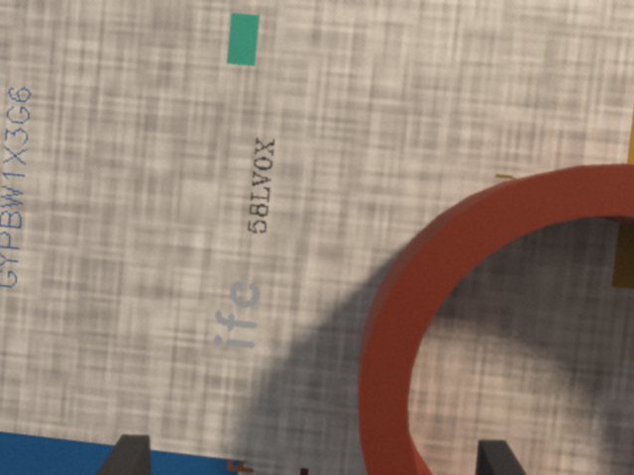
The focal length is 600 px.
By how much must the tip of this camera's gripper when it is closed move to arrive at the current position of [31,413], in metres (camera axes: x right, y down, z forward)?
(-0.069, -0.002, 0.026)

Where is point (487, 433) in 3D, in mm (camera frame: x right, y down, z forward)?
(40, 46, 139)

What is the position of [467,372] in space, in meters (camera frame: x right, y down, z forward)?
(0.035, 0.032, 0.139)

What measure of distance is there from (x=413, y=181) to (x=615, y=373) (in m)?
0.064

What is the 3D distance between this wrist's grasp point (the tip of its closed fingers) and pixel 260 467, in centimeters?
2.8

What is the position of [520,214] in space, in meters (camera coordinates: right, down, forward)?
(0.039, -0.004, 0.113)

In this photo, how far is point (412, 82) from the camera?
0.137 m

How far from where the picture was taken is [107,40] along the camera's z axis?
0.463ft

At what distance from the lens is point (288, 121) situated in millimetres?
139

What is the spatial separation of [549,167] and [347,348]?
0.063 meters

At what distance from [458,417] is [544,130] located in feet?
0.228

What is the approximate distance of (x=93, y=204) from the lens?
143mm

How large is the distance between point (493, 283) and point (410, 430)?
40 millimetres

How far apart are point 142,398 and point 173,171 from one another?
0.055m

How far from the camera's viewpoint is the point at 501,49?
0.443ft

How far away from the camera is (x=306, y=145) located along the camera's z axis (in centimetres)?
13.9

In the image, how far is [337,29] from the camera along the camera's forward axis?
0.137 m

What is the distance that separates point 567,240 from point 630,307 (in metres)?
0.021

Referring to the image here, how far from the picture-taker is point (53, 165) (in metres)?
0.143

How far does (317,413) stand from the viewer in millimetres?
142
